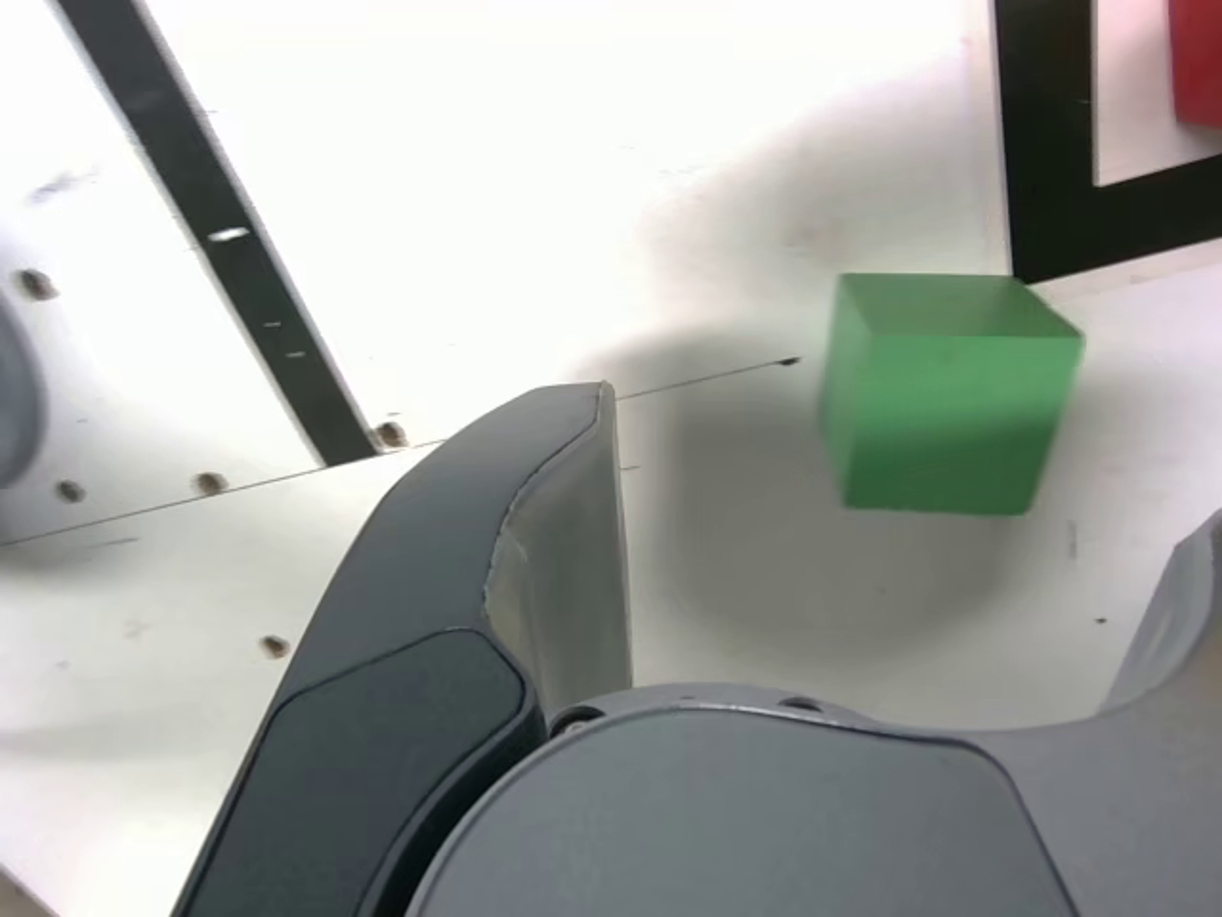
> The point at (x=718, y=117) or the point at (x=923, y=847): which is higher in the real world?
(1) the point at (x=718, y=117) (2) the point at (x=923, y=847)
(2) the point at (x=923, y=847)
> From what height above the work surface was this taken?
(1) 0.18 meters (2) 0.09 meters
(1) 0.18 meters
